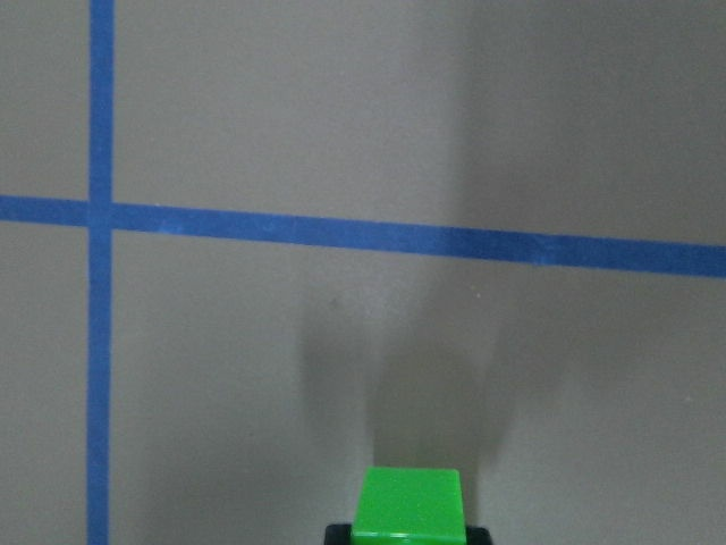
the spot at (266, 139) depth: 18.5 cm.
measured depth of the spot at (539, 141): 17.0 cm.
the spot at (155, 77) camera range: 18.9 cm.
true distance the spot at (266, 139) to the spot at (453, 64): 6.8 cm.
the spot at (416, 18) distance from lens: 17.2 cm.
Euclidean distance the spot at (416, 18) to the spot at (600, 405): 14.2 cm.
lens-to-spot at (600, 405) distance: 17.4 cm.
